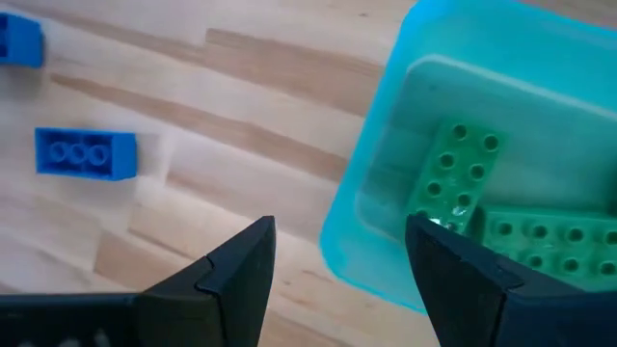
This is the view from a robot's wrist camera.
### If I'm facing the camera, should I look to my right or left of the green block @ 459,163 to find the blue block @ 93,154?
right

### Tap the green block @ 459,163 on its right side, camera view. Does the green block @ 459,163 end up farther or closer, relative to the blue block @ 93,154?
closer

